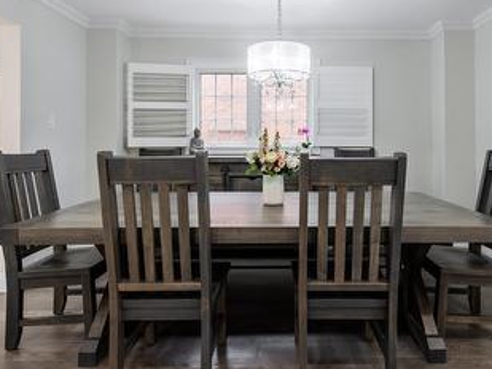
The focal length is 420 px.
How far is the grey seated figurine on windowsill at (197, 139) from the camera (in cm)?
414.5
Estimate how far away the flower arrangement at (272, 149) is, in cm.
247.1
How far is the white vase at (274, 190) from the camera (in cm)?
248.8
